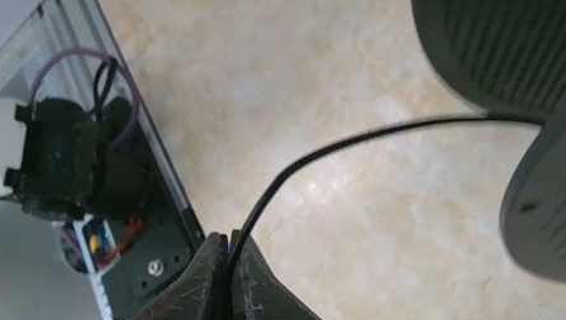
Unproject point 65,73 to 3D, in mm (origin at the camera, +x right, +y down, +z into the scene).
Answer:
(-245, -97, 600)

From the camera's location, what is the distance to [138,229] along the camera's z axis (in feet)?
1.601

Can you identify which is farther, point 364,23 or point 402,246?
point 364,23

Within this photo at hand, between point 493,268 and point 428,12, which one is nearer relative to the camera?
point 428,12

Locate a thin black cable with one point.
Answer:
(342, 147)

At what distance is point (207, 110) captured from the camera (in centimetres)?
49.7

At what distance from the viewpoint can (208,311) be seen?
3.47 inches

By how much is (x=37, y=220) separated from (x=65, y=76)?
0.163 metres

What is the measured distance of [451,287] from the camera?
36.3cm

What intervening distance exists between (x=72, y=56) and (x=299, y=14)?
10.97 inches

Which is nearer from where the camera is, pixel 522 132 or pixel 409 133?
pixel 522 132

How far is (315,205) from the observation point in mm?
423

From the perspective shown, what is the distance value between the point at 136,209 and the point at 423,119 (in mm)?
259

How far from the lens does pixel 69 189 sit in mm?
389

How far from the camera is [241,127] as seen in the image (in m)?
0.473

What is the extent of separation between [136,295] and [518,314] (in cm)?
30.5

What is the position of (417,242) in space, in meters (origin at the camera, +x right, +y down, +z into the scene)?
(0.091, 0.056, 0.380)

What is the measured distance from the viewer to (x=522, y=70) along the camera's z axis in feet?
0.532
